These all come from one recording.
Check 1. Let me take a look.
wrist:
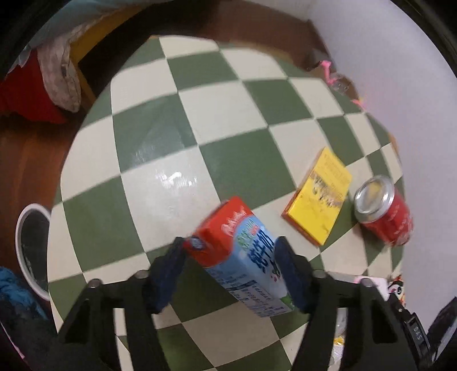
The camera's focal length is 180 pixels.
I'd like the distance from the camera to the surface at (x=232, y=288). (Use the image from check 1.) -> Roughly 4.3 in
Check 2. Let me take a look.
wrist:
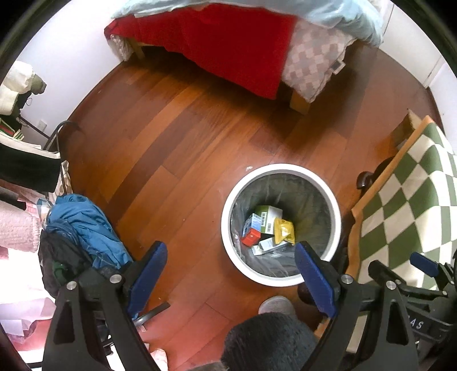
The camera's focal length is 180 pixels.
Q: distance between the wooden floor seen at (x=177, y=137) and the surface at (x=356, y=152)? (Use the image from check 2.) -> Roughly 31.6 in
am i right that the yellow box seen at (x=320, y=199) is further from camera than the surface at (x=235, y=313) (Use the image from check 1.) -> Yes
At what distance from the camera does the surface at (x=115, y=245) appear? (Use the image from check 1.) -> Roughly 5.1 in
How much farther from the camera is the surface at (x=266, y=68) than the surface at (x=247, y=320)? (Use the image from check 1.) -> Roughly 2.5 in
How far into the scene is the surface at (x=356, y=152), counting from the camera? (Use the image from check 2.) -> Roughly 24.4 in
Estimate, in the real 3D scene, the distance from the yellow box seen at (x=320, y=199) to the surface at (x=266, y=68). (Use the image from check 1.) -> Roughly 7.7 in
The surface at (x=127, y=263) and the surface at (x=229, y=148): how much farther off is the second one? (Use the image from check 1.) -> Roughly 1.6 in
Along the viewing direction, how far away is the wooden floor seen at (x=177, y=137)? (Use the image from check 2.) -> Roughly 28.1 in
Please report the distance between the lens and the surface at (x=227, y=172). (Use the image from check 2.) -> Roughly 25.5 in
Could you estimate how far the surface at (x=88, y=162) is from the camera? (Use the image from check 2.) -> Roughly 29.3 in
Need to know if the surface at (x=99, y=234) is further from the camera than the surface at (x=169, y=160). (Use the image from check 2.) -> No
